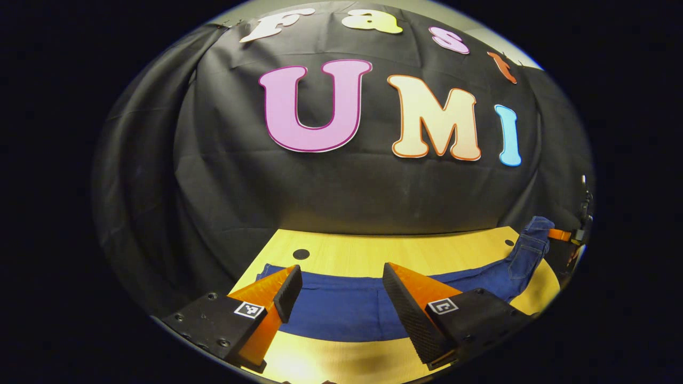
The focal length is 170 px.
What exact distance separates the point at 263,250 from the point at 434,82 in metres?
0.553

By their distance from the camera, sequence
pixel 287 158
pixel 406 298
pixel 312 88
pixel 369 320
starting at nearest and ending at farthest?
pixel 406 298
pixel 369 320
pixel 312 88
pixel 287 158

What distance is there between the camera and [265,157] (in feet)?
1.054

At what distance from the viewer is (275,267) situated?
0.957ft

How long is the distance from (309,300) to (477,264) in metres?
0.362

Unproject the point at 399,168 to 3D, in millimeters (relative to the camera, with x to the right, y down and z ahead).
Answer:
(115, -59, 316)

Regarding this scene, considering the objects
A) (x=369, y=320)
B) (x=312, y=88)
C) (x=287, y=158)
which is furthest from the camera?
(x=287, y=158)

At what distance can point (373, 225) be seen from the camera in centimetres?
38.5

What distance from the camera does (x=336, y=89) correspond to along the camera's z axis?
25.4 cm

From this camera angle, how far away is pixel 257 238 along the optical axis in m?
0.429

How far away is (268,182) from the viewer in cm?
34.8

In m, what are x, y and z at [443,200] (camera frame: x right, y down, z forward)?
(0.236, 0.014, 0.342)

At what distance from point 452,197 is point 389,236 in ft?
0.619

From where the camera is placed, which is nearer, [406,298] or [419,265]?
[406,298]

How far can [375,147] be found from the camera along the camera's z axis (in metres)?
0.300

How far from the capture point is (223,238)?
1.419 ft

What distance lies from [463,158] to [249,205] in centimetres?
51.3

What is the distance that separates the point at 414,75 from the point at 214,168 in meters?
0.503

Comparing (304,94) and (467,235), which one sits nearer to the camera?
(304,94)

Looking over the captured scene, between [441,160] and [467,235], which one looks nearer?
[441,160]

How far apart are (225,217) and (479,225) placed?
0.734 meters

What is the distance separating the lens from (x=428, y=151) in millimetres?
293

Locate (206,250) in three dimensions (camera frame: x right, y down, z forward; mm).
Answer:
(-473, 221, 429)
